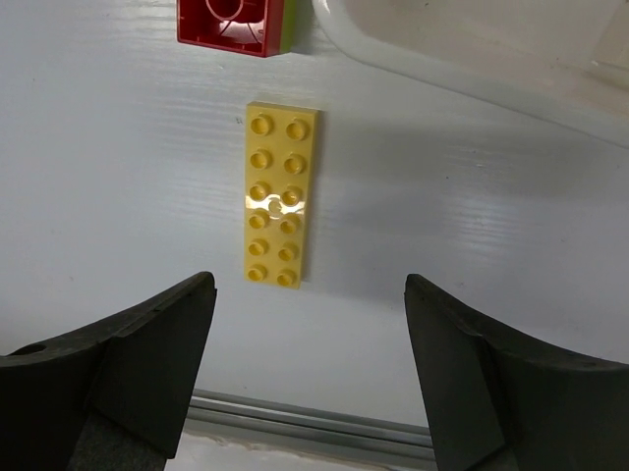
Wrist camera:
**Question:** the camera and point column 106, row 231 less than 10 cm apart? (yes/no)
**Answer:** No

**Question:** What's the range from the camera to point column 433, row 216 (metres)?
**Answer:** ~0.190 m

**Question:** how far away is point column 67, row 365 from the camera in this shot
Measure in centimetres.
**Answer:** ~6.6 cm

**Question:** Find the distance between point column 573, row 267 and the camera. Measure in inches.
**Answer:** ~7.5 in

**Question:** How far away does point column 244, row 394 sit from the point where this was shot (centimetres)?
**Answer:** ~27.3 cm

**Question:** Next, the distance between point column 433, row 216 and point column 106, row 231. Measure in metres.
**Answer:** ~0.185 m

